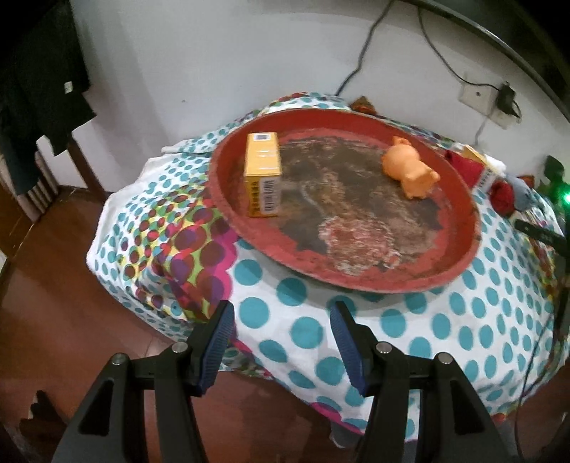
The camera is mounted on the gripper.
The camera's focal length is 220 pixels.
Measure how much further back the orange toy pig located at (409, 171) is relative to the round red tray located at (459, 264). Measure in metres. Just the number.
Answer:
0.075
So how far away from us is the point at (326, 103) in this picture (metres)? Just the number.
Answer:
0.363
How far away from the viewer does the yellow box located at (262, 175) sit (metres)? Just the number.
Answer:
0.173
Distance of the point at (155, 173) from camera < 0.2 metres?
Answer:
no
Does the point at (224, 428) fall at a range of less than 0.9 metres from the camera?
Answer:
yes
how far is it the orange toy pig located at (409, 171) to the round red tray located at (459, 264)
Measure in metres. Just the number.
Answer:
0.126
